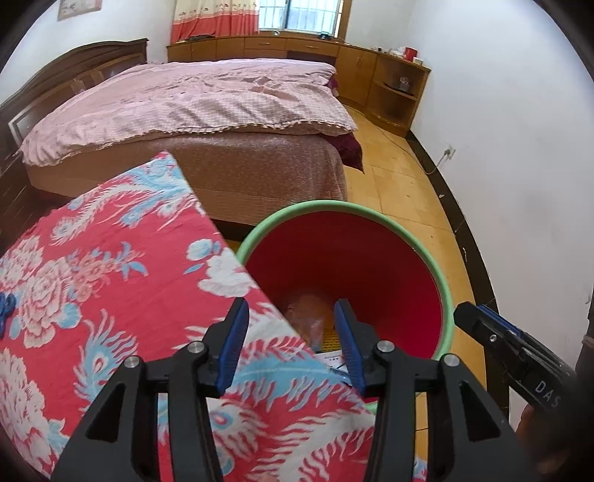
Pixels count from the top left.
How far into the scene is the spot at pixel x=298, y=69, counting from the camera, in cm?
111.3 centimeters.

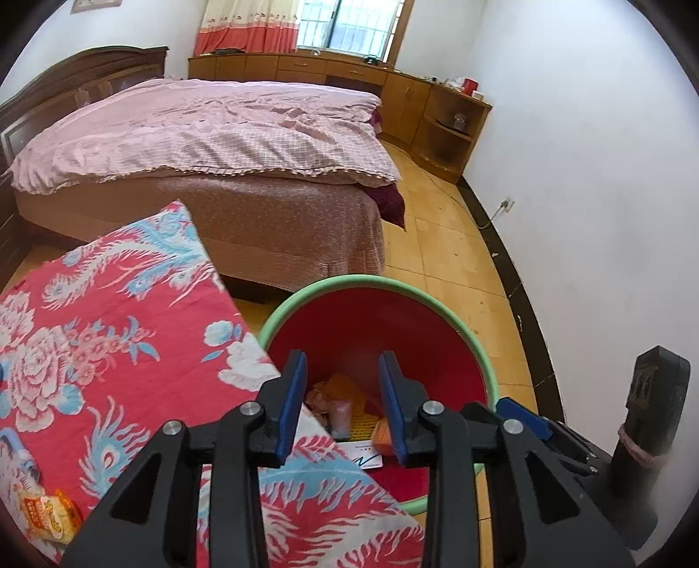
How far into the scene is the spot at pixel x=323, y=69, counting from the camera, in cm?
205.1 centimeters.

